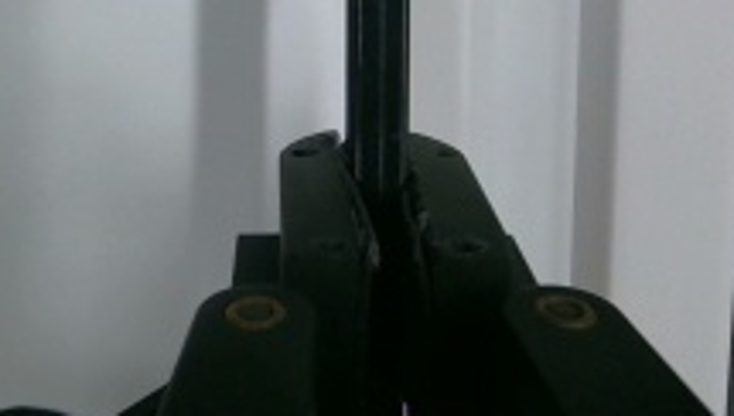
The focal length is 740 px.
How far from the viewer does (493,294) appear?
0.269ft

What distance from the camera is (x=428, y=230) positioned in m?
0.087

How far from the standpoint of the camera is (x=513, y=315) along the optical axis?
0.076 meters

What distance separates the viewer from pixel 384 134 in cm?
9.4

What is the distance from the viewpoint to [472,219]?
8.9cm

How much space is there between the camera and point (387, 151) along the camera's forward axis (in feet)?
0.311
